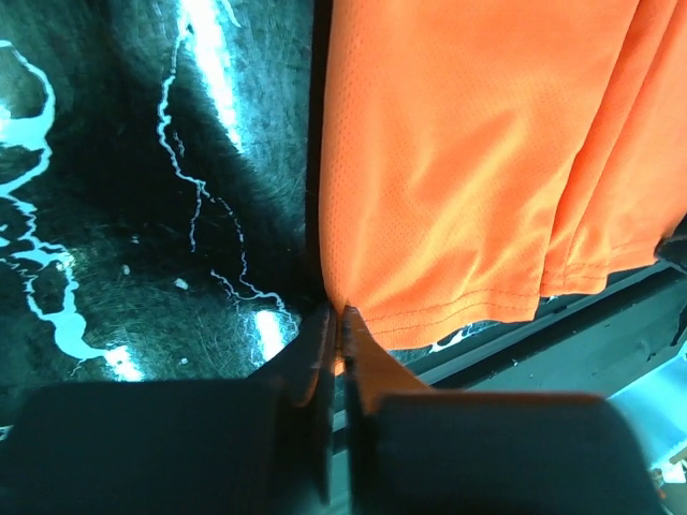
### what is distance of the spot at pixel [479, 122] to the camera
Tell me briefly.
Depth: 0.135 meters.

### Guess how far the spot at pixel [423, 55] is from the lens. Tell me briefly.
About 0.114 meters.

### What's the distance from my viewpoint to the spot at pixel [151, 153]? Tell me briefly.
0.098 meters from the camera.

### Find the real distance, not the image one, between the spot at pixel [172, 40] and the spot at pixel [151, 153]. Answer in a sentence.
The distance is about 0.025 meters.

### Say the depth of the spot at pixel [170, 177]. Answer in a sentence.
The camera is 0.103 meters from the spot at pixel [170, 177].

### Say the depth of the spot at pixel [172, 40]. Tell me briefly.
About 0.088 meters.

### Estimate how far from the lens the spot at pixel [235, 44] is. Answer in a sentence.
It's roughly 0.094 meters from the lens.

